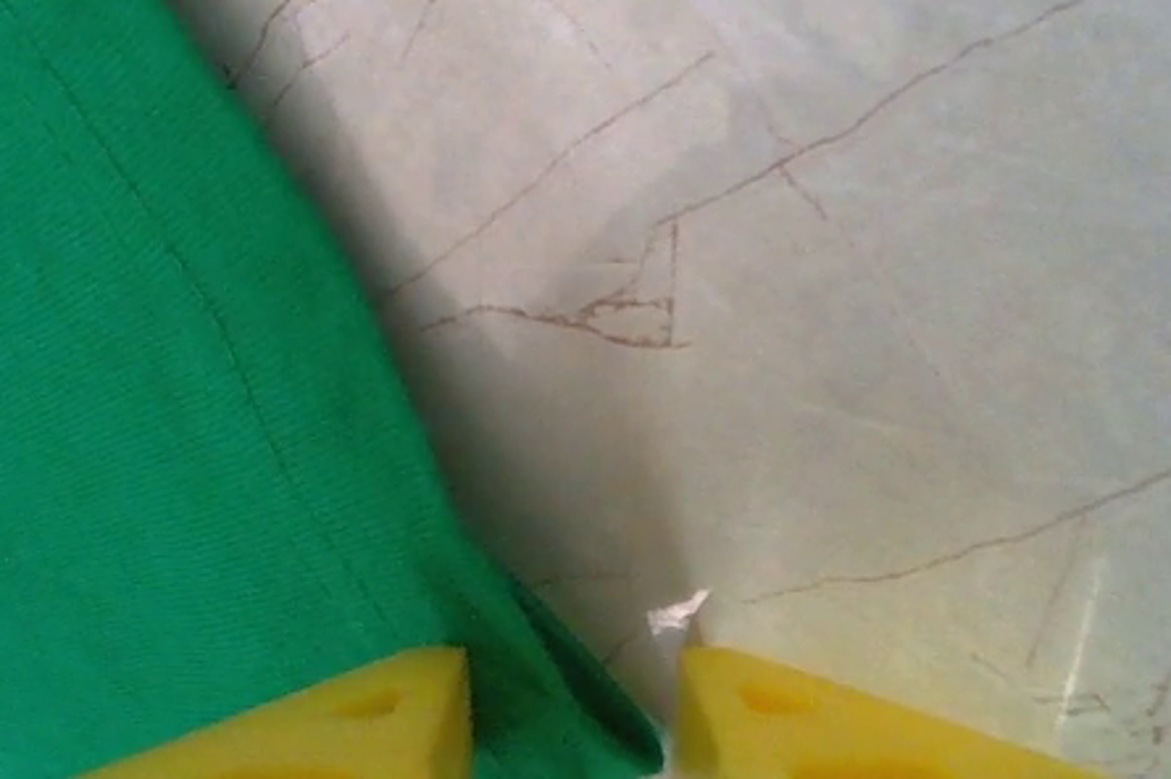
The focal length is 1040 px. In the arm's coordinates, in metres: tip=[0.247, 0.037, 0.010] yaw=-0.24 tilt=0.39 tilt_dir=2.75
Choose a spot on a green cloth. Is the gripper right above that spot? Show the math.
Green cloth: pixel (80, 482)
Going straight down, the gripper lands at: (567, 698)
Error right in the image ≈ -0.052 m
Error up in the image ≈ 0.012 m
Image right, in the arm's axes = (cos(yaw), sin(yaw)) = (cos(-0.24), sin(-0.24)) = (0.971, -0.238)
Image up, in the arm's axes = (-sin(yaw), cos(yaw)) = (0.238, 0.971)
Move = error right × image right + error up × image up = -0.052 × (0.971, -0.238) + 0.012 × (0.238, 0.971) = (-0.048, 0.024) m
New position = tip + move = (0.247, 0.037) + (-0.048, 0.024) = (0.199, 0.061) m
Length of the move = √((-0.048)² + 0.024²) = 0.054 m
Lined up (within 0.02 m)? 0.054 ≥ 0.02, so no
